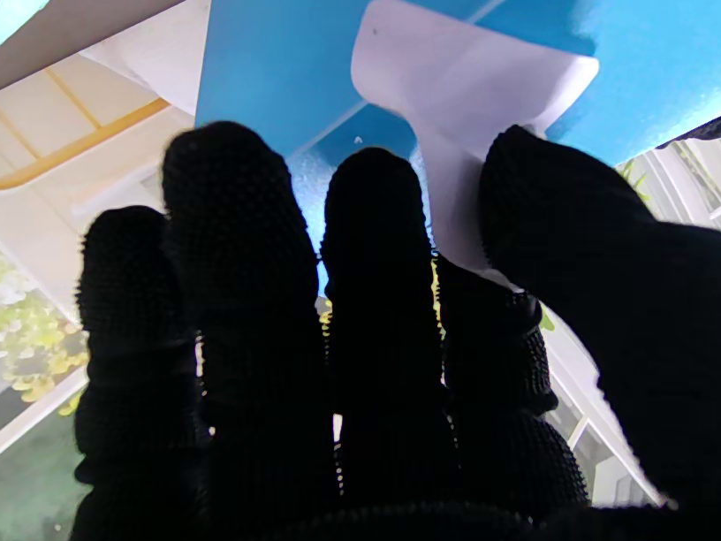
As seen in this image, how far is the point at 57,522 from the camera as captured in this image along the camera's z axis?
37.0cm

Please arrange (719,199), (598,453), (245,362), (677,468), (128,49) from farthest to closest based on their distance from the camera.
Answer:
(719,199), (598,453), (128,49), (245,362), (677,468)

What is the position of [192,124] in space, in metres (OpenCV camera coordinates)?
(-0.150, -0.131, 0.430)

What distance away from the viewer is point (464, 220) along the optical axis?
99mm

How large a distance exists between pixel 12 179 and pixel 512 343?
1.339 feet

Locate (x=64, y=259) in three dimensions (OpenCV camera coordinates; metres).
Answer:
(-0.232, -0.009, 0.377)

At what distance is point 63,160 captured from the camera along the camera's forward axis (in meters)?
0.38

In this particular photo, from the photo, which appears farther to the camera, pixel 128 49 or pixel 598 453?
pixel 598 453

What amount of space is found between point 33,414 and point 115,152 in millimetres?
214

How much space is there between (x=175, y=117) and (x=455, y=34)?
0.38 m

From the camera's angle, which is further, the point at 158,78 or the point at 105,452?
the point at 158,78

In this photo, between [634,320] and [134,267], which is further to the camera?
[134,267]

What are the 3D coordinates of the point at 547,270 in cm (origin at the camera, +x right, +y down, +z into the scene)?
(2.8, 0.0, 7.2)

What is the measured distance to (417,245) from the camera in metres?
0.10

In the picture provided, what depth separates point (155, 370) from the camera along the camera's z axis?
0.10 m

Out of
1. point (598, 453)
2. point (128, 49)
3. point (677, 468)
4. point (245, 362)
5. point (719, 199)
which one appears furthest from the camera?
point (719, 199)

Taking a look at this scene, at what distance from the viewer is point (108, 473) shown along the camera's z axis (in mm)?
97

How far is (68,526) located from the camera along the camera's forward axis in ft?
1.23

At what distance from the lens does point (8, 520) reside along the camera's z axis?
35.8 centimetres

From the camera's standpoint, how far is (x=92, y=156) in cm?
39.3

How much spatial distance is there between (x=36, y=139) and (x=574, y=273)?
0.43 meters

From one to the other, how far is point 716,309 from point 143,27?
1.604 feet

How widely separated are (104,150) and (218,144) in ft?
1.26
